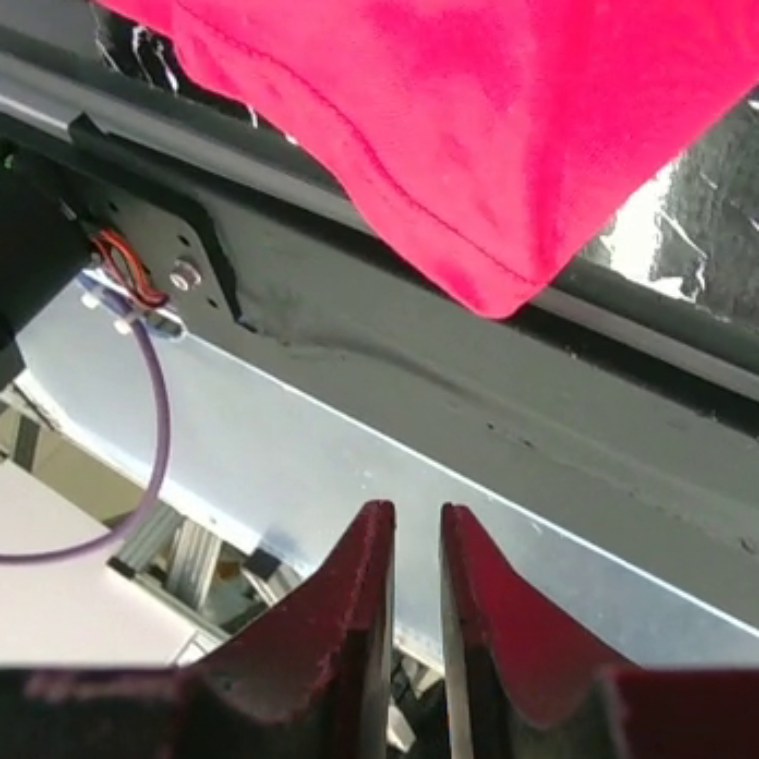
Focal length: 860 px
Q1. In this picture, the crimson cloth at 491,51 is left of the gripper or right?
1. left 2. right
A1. 2.

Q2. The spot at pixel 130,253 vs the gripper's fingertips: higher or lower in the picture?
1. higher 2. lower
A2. 1.

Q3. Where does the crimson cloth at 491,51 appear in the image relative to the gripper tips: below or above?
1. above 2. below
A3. 1.

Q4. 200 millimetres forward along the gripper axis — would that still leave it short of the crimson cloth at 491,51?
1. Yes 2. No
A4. 2.

